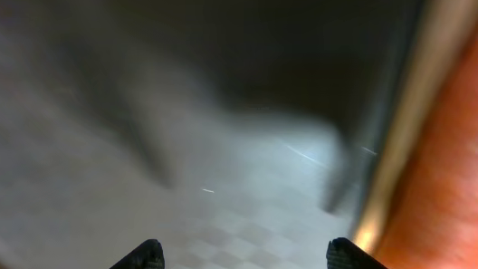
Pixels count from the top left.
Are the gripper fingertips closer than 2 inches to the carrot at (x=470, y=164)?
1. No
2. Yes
1
